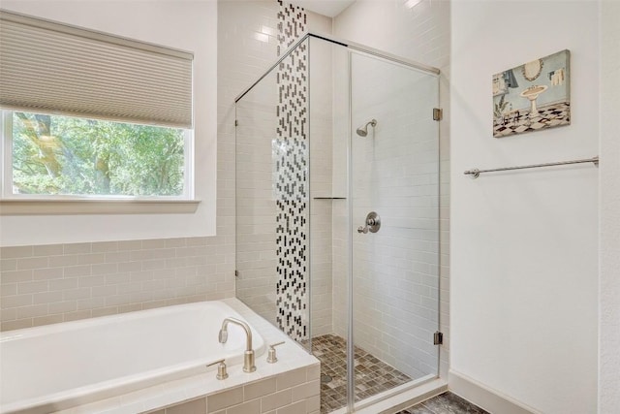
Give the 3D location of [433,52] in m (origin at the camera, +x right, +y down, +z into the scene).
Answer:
(0.84, -1.04, 2.20)

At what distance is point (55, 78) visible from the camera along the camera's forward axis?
6.64ft

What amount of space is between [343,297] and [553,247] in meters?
1.11

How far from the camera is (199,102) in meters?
2.52

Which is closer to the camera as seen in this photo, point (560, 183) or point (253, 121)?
point (560, 183)

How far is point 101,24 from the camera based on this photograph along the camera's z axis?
84.9 inches

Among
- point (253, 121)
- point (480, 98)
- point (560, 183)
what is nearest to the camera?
point (560, 183)

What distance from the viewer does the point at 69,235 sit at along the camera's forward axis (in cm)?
211

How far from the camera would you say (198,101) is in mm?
2514

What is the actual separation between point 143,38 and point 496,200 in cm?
255

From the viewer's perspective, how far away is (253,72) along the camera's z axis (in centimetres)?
273

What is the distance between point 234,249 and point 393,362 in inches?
57.5

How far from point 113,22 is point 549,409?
341 cm

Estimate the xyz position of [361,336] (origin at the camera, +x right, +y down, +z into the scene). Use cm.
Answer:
(32, 81, 202)

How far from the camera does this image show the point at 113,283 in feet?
7.30

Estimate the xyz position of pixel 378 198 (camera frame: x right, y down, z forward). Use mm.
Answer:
(438, -56, 2084)

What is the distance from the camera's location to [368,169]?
204 centimetres

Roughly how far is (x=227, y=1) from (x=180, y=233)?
6.21 ft

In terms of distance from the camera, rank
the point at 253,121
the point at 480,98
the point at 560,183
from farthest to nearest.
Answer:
the point at 253,121, the point at 480,98, the point at 560,183

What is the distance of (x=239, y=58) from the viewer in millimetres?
2691

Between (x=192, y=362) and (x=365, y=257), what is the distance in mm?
1124

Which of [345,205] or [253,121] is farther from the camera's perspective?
[253,121]

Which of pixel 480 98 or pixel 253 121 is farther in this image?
pixel 253 121
